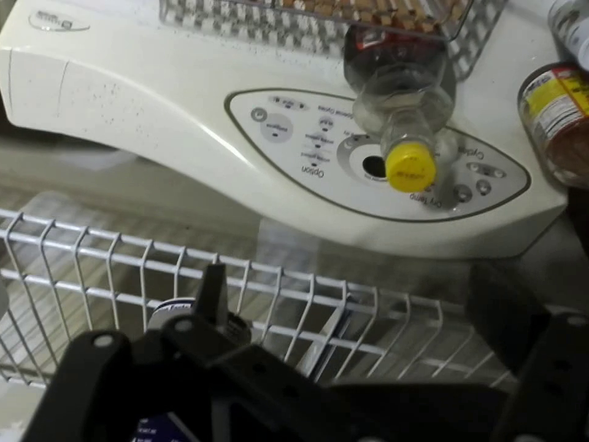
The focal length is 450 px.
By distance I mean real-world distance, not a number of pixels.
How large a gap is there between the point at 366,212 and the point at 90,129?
1.112 ft

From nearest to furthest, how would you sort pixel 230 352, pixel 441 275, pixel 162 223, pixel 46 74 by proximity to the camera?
pixel 230 352 → pixel 46 74 → pixel 441 275 → pixel 162 223

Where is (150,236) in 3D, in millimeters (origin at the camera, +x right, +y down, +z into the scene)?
(-255, 27, 776)

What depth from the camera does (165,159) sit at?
526 mm

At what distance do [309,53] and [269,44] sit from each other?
0.047m

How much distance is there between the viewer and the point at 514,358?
0.137m

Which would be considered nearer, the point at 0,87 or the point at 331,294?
the point at 331,294

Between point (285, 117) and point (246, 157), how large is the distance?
0.065 meters

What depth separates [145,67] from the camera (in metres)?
0.488

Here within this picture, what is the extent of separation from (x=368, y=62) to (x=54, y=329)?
0.388m

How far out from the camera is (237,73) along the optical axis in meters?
0.507

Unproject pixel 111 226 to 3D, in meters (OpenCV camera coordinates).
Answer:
(-0.322, 0.009, 0.773)

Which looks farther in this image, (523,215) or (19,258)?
(523,215)

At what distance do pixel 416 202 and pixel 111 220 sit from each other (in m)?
0.537

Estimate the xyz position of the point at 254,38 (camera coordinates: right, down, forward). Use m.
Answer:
(-0.045, -0.206, 0.507)

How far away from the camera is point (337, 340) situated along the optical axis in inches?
14.65

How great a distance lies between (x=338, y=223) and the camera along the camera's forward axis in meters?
0.489

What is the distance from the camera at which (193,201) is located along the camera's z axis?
837mm

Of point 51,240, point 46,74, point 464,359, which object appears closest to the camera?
point 51,240

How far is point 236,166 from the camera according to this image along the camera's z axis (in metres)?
0.489

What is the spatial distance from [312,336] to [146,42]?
1.207 ft

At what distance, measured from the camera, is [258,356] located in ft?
0.309

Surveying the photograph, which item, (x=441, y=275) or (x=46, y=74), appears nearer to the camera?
(x=46, y=74)
